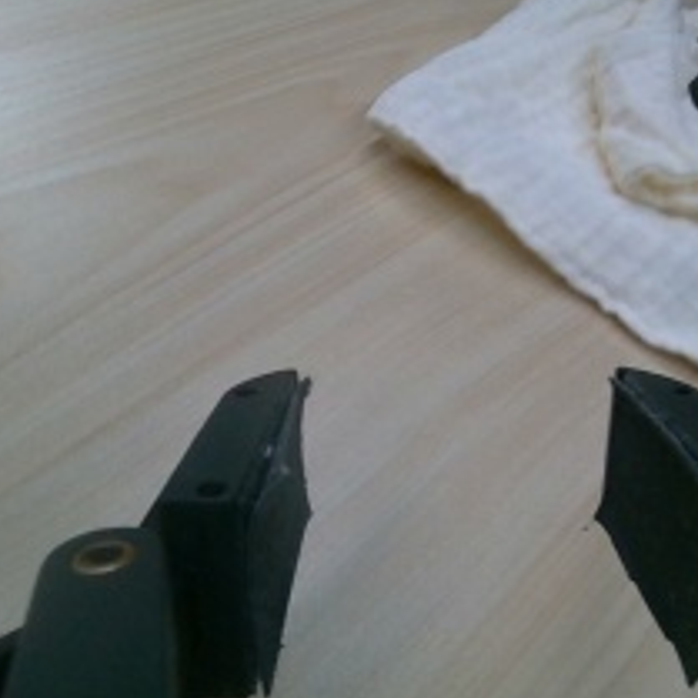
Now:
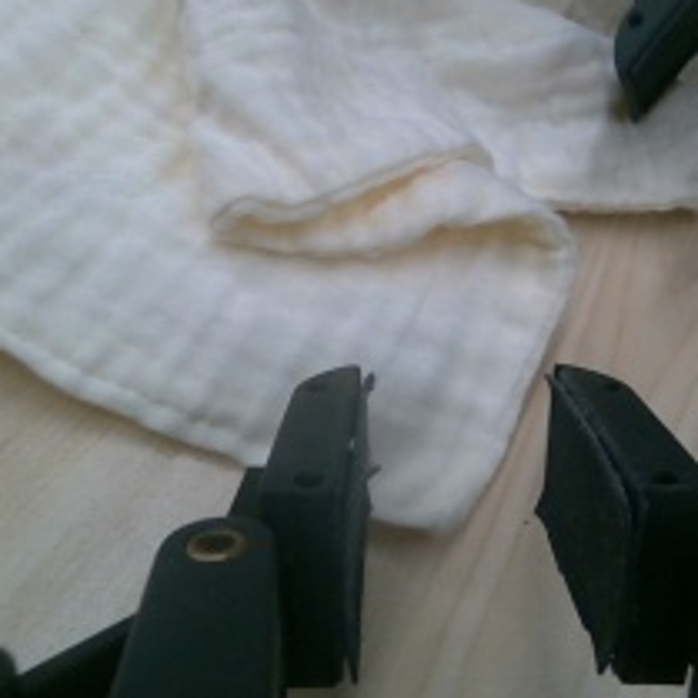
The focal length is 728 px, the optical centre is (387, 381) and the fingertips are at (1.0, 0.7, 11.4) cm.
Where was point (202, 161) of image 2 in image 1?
[616, 146]
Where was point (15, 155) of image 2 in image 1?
[502, 117]
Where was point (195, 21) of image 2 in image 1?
[619, 75]
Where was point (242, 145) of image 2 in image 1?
[644, 141]
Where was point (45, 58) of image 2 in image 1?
[519, 74]
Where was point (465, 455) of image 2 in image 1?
out of view
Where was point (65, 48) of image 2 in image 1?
[530, 72]
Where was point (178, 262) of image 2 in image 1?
[589, 191]
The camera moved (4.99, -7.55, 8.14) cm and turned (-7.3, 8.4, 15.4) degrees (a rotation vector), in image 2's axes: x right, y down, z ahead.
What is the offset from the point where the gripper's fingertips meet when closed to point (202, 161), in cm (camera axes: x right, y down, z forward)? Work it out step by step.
Match in image 1: (616, 146)
Lens distortion: small
Corrected for the turn = (616, 146) rotated by (7.3, -8.4, -15.4) degrees = (429, 7)
Disparity in x = 429 - 202 = 227 px
Pixels from centre = 429 - 387 = 42 px
Depth = (focal length * move right - pixels from centre * move ahead) / disparity = (728 * 4.99 - 42 * 8.14) / 227 = (3632.72 - 341.88) / 227 = 3290.84 / 227 = 14.5 cm
Right of the camera = (x - centre x) * depth / focal length = (202 - 387) * 14.5 / 728 = -3.7 cm
Down from the camera = (y - centre y) * depth / focal length = (161 - 381) * 14.5 / 728 = -4.4 cm
From the fingertips = (right, down, depth) - fingertips = (-3.7, -4.4, 14.5) - (1.0, 0.7, 11.4) = (-4.7, -5.1, 3.1) cm
Would closing now pinch that exact spot? no
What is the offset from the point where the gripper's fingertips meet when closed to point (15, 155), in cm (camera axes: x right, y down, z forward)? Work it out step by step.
Match in image 1: (502, 117)
Lens distortion: small
Corrected for the turn = (502, 117) rotated by (7.3, -8.4, -15.4) degrees = (308, 1)
Disparity in x = 308 - 15 = 293 px
Pixels from centre = 308 - 387 = -79 px
Depth = (focal length * move right - pixels from centre * move ahead) / disparity = (728 * 4.99 - (-79) * 8.14) / 293 = (3632.72 - (-643.06)) / 293 = 4275.78 / 293 = 14.6 cm
Right of the camera ~ -7.6 cm
Down from the camera ~ -4.6 cm
From the fingertips = (right, down, depth) - fingertips = (-7.6, -4.6, 14.6) - (1.0, 0.7, 11.4) = (-8.6, -5.3, 3.2) cm
Would closing now pinch that exact spot? no
